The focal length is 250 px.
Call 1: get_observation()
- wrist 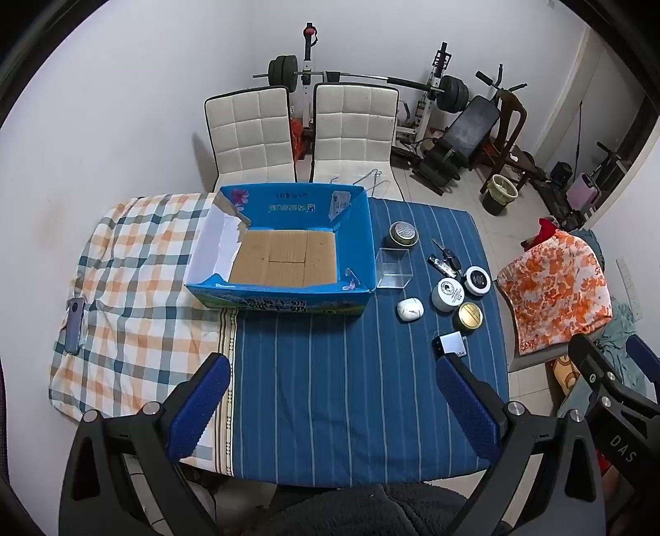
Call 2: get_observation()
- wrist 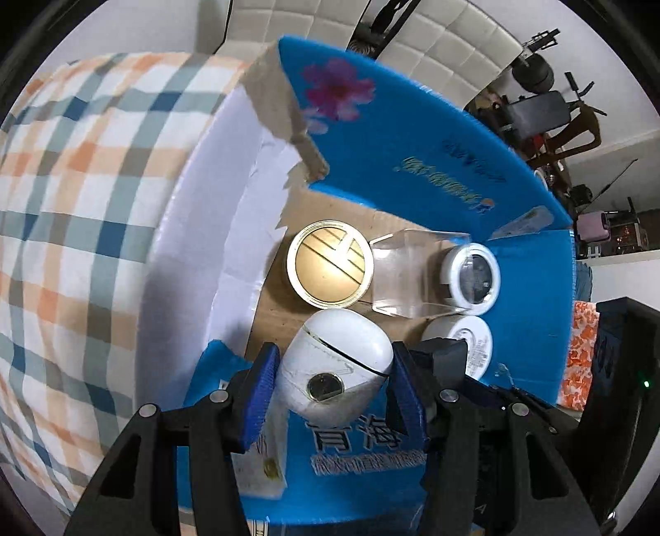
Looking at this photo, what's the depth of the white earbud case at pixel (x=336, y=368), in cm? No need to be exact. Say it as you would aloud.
ten centimetres

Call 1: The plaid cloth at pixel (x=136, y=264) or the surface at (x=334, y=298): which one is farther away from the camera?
the plaid cloth at pixel (x=136, y=264)

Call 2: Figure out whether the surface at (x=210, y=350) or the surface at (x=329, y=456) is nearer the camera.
the surface at (x=329, y=456)

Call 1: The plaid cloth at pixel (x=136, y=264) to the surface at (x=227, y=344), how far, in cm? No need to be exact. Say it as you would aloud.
thirty-six centimetres

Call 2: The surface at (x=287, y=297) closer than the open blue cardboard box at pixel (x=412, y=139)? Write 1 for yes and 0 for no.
0

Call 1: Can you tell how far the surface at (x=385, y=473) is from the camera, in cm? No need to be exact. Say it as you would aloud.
thirty-six centimetres

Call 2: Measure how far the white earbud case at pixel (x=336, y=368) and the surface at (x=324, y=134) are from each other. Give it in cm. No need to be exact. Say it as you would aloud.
fifteen centimetres

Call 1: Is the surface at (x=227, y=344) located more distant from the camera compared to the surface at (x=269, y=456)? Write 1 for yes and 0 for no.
1

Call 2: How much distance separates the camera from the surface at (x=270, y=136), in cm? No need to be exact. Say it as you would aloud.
fourteen centimetres

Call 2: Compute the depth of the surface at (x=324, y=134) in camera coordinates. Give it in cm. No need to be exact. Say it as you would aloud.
sixteen centimetres

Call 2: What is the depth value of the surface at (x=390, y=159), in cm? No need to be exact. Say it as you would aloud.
seventeen centimetres

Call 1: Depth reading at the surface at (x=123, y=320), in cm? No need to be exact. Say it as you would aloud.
forty-five centimetres

